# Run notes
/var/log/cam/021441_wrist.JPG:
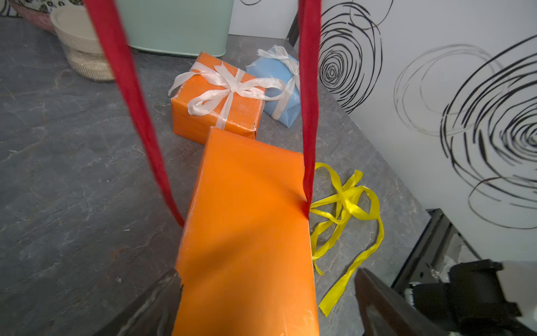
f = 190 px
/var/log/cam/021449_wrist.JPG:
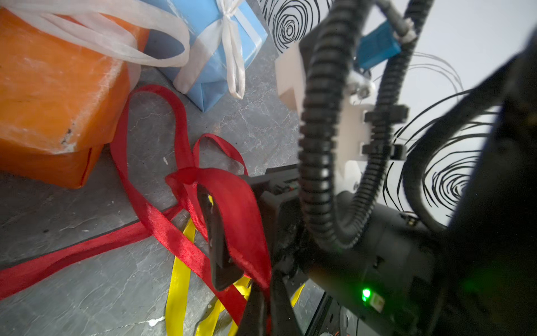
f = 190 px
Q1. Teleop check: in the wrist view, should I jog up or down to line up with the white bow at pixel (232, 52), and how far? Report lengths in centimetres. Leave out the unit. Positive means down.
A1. -10.3

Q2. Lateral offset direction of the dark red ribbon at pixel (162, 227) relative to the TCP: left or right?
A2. left

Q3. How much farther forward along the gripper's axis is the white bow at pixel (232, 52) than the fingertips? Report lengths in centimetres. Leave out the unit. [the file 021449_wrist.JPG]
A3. 17.6

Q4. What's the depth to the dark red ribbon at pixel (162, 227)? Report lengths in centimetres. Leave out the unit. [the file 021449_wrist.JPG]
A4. 19.3

